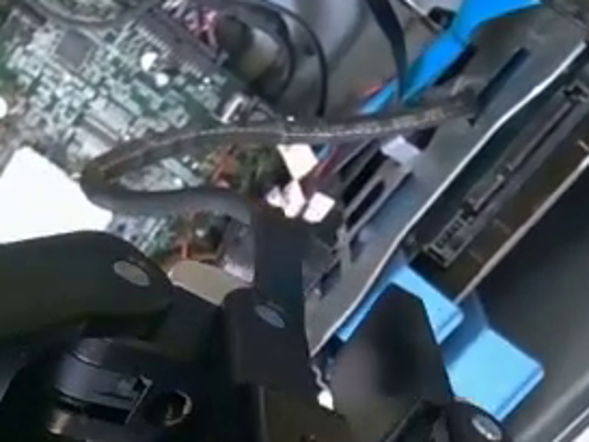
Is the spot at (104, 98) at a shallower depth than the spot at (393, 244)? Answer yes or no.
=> no
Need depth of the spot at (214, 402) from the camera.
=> 10.2 cm
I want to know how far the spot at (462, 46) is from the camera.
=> 24.3 cm
